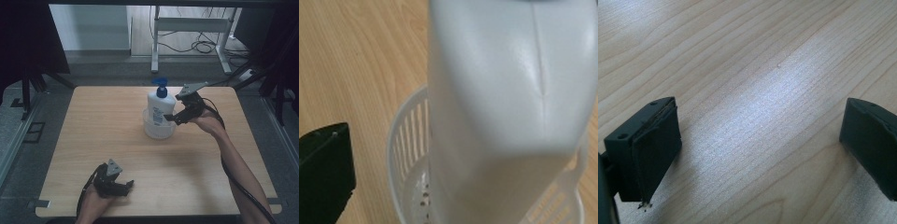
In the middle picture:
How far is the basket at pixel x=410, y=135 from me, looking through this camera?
21.3cm.
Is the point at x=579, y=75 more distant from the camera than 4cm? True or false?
True.
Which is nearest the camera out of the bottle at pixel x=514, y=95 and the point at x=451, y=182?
The bottle at pixel x=514, y=95.
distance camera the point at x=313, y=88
32.3cm.
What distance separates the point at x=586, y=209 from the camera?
24.8cm.
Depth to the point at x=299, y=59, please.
34.9cm.
